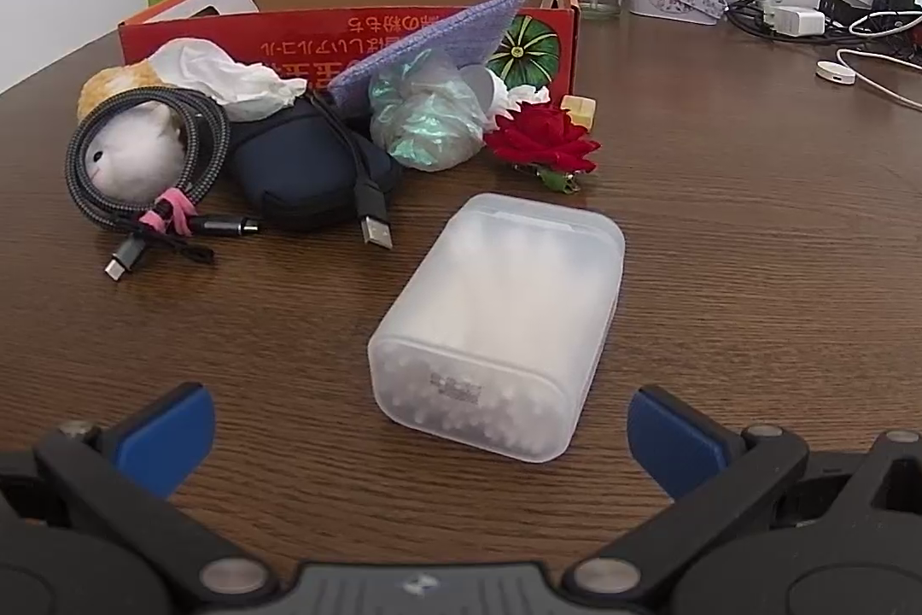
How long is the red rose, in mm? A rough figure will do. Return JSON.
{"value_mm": 55}
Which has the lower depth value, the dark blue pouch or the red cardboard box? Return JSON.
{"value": "dark blue pouch"}
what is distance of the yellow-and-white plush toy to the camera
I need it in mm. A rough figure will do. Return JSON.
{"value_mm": 306}
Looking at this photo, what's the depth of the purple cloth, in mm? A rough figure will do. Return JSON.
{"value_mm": 279}
